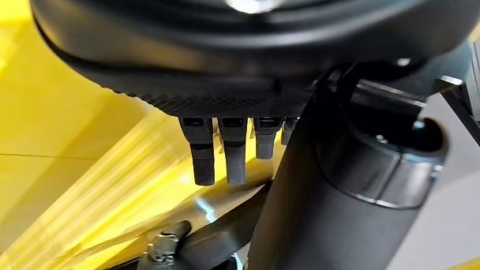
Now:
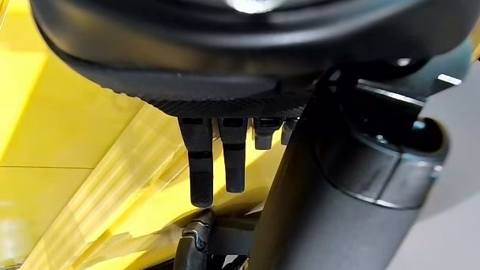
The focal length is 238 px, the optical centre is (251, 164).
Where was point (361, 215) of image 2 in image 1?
on the gripper
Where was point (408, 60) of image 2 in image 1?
on the gripper
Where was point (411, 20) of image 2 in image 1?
on the gripper
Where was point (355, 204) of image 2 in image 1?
on the gripper
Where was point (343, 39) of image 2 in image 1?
on the gripper
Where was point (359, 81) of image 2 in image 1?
on the gripper
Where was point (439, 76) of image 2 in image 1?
on the gripper
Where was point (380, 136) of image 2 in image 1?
on the gripper
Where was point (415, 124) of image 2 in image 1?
on the gripper
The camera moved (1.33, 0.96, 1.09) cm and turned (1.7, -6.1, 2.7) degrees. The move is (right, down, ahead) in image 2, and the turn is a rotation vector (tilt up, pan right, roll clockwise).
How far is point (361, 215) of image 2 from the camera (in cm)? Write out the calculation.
Match in image 1: it moves with the camera, so can't triangulate
Depth ≈ 6.2 cm
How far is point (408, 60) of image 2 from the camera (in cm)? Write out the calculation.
Match in image 1: it moves with the camera, so can't triangulate
Depth ≈ 5.4 cm
